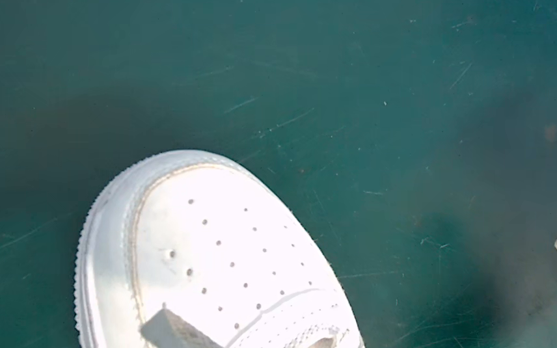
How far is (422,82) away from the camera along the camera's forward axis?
0.897 feet

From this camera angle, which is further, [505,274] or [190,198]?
[505,274]

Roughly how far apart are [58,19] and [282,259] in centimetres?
13.2

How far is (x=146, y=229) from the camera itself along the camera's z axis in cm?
14.8

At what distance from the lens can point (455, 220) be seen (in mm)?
265

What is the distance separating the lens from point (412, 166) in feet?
0.85

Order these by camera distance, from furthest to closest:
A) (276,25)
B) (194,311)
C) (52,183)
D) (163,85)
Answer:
1. (276,25)
2. (163,85)
3. (52,183)
4. (194,311)

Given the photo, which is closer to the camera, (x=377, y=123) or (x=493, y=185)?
(x=377, y=123)

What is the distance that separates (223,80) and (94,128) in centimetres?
6.1

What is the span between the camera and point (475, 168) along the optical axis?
0.915 feet

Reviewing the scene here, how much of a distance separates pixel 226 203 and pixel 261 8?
0.11 meters

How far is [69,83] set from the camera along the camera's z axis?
0.672 feet

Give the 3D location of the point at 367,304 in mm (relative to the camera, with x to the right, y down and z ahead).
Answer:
(51, 69, 234)

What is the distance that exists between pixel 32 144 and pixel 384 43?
0.614 ft

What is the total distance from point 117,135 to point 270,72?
7.9 centimetres

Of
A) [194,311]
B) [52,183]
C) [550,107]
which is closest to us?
[194,311]

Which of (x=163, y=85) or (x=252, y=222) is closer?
(x=252, y=222)

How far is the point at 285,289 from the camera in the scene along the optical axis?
0.573 feet

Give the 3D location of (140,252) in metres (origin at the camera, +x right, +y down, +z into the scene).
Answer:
(-0.041, 0.024, 0.143)

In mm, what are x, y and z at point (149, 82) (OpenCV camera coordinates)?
(-55, -37, 216)

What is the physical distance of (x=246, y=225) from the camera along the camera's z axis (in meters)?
0.18

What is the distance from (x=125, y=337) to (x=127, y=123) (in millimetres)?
101

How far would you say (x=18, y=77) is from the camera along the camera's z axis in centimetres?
19.9
